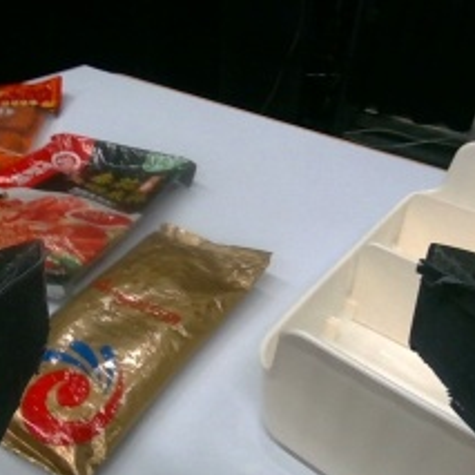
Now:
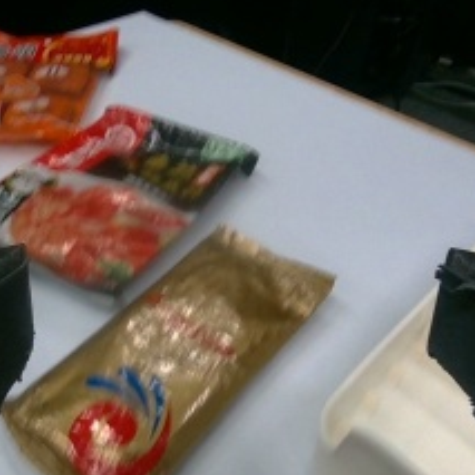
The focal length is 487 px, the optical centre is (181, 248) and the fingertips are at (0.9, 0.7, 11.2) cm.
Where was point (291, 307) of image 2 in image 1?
[233, 282]
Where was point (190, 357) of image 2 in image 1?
[139, 328]
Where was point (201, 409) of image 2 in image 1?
[153, 370]
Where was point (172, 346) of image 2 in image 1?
[121, 320]
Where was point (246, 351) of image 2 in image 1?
[192, 319]
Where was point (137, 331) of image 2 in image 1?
[87, 310]
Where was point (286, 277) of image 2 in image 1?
[226, 259]
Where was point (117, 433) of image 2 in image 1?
[69, 398]
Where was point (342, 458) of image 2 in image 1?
[278, 372]
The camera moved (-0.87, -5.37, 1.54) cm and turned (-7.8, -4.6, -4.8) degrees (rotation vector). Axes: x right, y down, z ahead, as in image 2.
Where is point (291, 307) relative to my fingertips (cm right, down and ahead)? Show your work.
Match in image 1: (233, 282)
Lens distortion: small
Corrected for the turn = (233, 282) rotated by (7.8, 4.6, 4.8) degrees = (273, 222)
Parallax in y = 222 - 307 = -85 px
Pixels from centre = 222 - 248 = -26 px
Depth = (focal length · move down - pixels from centre · move ahead) / parallax = (487 · (-5.37) - (-26) · 1.54) / (-85) = (-2615.19 - (-40.04)) / (-85) = -2575.15 / (-85) = 30.3 cm
Right of the camera = (x - centre x) · depth / focal length = (291 - 181) · 30.3 / 487 = 6.8 cm
Down from the camera = (y - centre y) · depth / focal length = (307 - 248) · 30.3 / 487 = 3.7 cm
Offset = (right, down, depth) - fingertips = (6.8, 3.7, 30.3) - (0.9, 0.7, 11.2) = (5.9, 3.0, 19.1) cm
Between the fingers? no
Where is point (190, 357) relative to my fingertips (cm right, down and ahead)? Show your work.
Match in image 1: (139, 328)
Lens distortion: small
Corrected for the turn = (139, 328) rotated by (7.8, 4.6, 4.8) degrees = (175, 259)
Parallax in y = 259 - 357 = -98 px
Pixels from centre = 259 - 248 = 11 px
Depth = (focal length · move down - pixels from centre · move ahead) / parallax = (487 · (-5.37) - 11 · 1.54) / (-98) = (-2615.19 - 16.94) / (-98) = -2632.13 / (-98) = 26.9 cm
Right of the camera = (x - centre x) · depth / focal length = (190 - 181) · 26.9 / 487 = 0.5 cm
Down from the camera = (y - centre y) · depth / focal length = (357 - 248) · 26.9 / 487 = 6.0 cm
Offset = (right, down, depth) - fingertips = (0.5, 6.0, 26.9) - (0.9, 0.7, 11.2) = (-0.4, 5.3, 15.7) cm
Between the fingers? no
